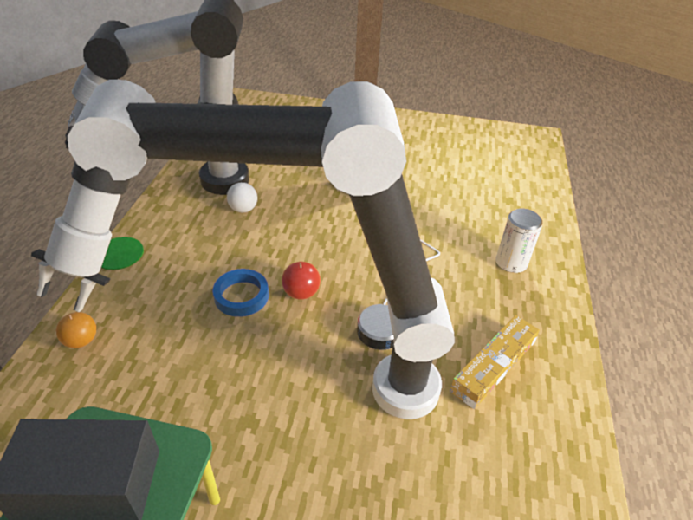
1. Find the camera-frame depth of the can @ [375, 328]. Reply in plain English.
Relative to the camera, the can @ [375, 328] sits at a depth of 97.1cm.
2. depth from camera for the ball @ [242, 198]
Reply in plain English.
Looking through the camera, the ball @ [242, 198] is about 120.4cm away.
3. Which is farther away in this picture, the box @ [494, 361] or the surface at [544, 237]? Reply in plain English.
Comparing the box @ [494, 361] with the surface at [544, 237], the object at greater depth is the surface at [544, 237].
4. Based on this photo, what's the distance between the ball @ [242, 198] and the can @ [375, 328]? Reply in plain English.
The straight-line distance between the ball @ [242, 198] and the can @ [375, 328] is 44.4cm.
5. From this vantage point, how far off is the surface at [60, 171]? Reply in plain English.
Measured from the camera, the surface at [60, 171] is 256.0cm away.
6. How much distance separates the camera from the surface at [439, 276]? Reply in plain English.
The surface at [439, 276] has a depth from the camera of 112.3cm.
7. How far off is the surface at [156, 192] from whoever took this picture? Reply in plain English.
The distance from the camera to the surface at [156, 192] is 129.4cm.
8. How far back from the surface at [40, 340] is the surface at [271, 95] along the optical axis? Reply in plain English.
The surface at [271, 95] is more remote from the camera than the surface at [40, 340] by 69.9cm.
